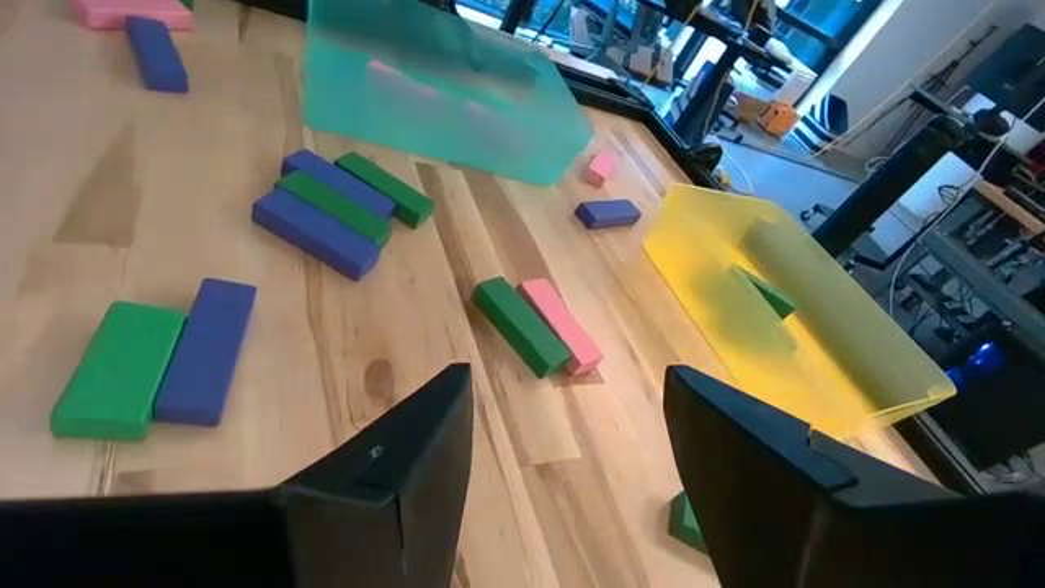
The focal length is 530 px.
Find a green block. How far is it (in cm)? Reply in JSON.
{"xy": [103, 409], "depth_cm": 20.3}
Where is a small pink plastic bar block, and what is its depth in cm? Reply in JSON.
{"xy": [539, 293], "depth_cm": 37.5}
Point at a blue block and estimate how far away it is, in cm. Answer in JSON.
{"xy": [201, 368], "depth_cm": 23.1}
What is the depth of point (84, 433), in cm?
20.3
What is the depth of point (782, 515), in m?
0.068
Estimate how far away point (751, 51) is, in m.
2.841
